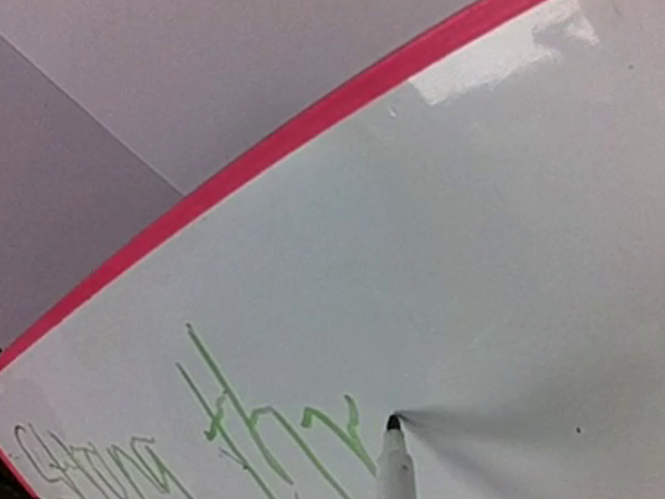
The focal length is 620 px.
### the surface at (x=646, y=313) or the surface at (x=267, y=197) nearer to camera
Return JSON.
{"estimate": "surface at (x=646, y=313)"}

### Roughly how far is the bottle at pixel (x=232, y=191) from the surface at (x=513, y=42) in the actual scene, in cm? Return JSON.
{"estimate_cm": null}

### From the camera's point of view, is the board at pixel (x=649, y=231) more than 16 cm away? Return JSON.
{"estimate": false}

